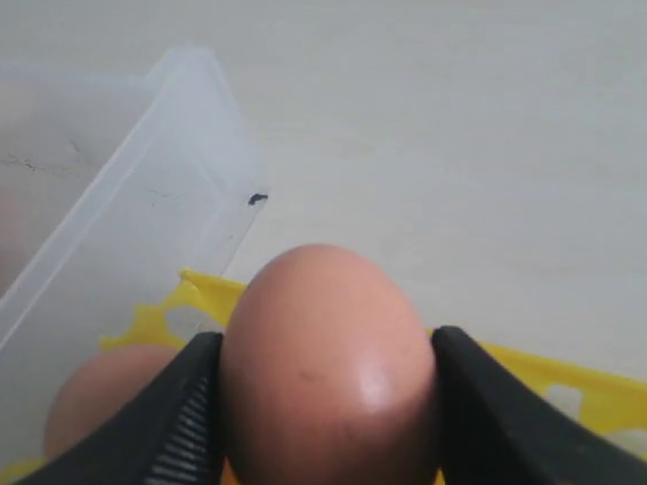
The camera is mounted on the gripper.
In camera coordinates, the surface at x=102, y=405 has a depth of 12.2 centimeters.
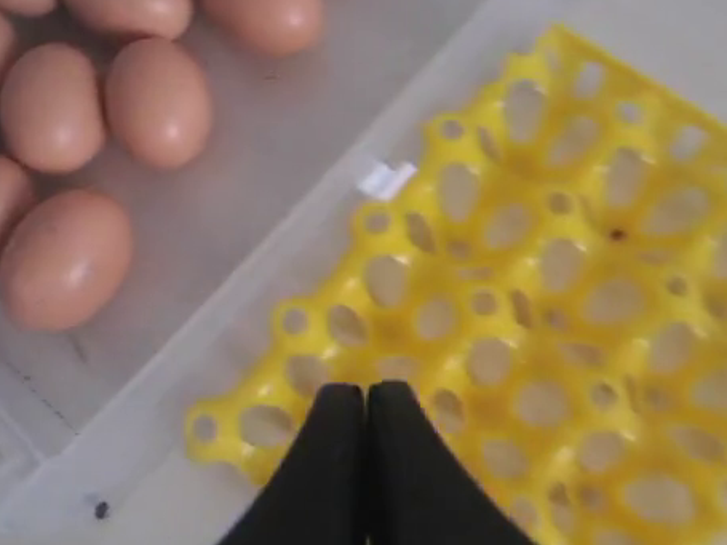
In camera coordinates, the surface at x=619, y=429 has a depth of 27.8 centimeters.
